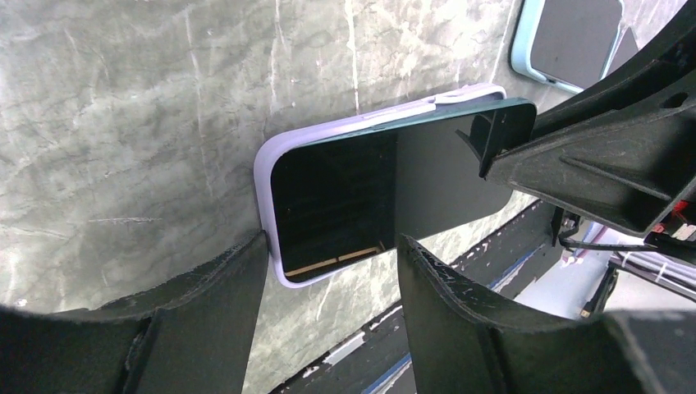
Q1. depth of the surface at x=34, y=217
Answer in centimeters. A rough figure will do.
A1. 10 centimetres

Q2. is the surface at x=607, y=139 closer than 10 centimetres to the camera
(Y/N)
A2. N

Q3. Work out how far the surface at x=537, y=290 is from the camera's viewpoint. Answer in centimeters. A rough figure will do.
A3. 45 centimetres

